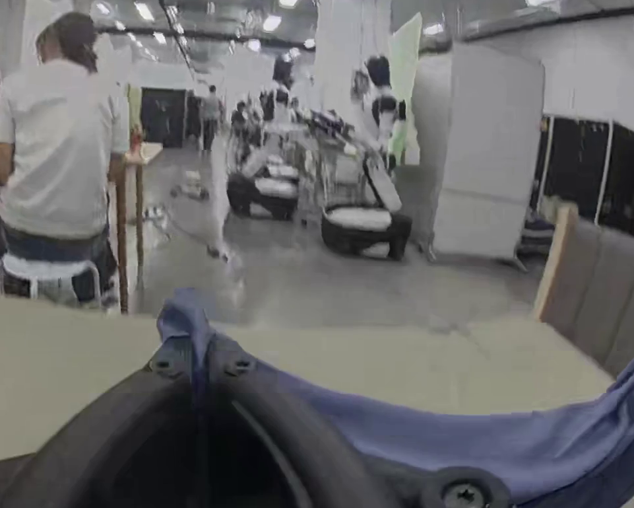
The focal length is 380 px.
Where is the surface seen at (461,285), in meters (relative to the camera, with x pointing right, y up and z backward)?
(1.091, -0.257, -2.765)

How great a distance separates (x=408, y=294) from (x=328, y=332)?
1.62 m

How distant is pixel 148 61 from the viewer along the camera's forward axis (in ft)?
19.53

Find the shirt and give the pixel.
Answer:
(194, 332)

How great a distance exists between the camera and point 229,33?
6.40m

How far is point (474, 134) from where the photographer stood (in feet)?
9.58

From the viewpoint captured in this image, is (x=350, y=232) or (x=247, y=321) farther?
(x=350, y=232)

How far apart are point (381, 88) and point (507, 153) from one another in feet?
4.14

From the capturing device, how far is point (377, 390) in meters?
0.78

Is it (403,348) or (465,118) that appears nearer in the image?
(403,348)

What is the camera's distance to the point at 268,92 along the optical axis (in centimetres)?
324.1

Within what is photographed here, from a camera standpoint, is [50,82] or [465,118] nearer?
[50,82]

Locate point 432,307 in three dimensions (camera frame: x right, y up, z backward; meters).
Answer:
(0.733, -0.345, -2.345)

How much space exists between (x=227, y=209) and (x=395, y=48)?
247.1cm

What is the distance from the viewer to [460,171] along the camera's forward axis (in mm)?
3020

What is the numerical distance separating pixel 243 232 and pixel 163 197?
1184 millimetres

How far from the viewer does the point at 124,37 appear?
5.73m

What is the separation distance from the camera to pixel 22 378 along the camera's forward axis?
1.689 feet
